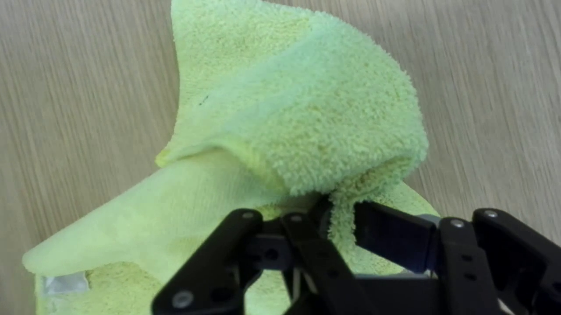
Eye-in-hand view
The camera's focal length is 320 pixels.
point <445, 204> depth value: 8 inches
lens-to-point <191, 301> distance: 3 inches
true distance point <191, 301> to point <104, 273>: 7 inches
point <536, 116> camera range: 8 inches
